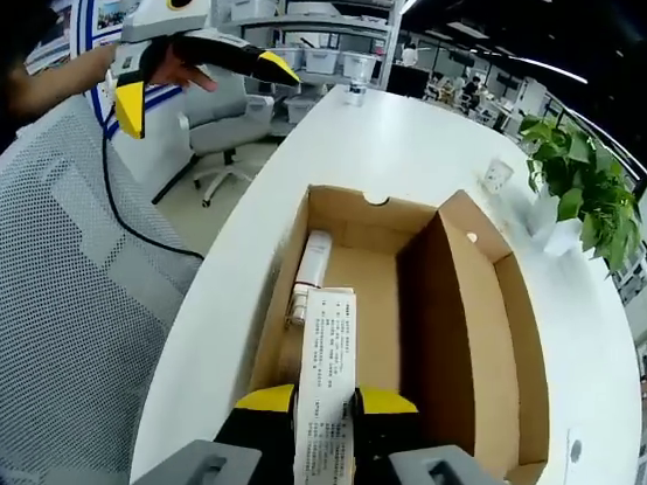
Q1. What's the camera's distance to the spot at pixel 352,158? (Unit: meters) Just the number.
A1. 0.517

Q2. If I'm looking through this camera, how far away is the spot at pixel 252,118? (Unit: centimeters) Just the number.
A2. 157.3

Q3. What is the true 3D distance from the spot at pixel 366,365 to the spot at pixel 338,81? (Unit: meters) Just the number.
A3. 2.108

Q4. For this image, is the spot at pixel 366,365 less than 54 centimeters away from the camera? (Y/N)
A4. Y

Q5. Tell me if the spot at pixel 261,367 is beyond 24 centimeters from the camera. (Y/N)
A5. N

